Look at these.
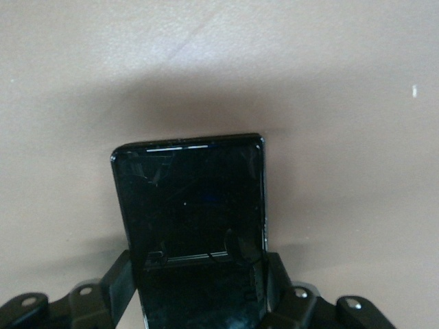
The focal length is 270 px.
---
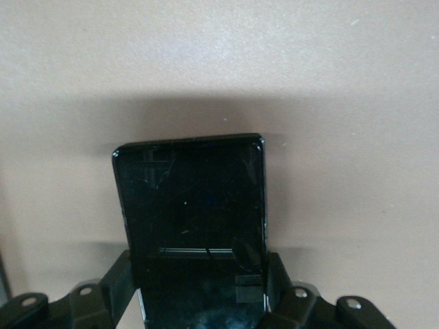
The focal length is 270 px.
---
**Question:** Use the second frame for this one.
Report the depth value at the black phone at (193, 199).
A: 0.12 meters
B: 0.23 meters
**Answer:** A

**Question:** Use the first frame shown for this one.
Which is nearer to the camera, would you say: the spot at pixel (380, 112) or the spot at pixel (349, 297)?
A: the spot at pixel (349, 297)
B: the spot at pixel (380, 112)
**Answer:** A

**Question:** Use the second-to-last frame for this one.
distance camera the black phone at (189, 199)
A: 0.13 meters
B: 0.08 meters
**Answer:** A

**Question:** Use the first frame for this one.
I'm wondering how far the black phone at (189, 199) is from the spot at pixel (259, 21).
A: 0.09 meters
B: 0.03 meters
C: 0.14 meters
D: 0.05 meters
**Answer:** A

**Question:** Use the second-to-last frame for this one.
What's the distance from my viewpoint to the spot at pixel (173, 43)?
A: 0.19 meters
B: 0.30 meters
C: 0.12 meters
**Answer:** C

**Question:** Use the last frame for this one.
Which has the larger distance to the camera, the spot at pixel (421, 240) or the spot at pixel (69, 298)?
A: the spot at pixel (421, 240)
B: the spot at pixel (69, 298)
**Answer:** A

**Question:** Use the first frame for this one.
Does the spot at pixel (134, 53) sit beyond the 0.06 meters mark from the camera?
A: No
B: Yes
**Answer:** B

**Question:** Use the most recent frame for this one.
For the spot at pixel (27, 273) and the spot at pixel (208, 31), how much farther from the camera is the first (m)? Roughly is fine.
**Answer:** 0.04 meters

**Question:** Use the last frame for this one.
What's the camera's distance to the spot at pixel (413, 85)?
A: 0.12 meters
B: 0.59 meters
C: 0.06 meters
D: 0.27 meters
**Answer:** A

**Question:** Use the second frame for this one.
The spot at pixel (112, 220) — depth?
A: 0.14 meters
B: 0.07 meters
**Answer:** A

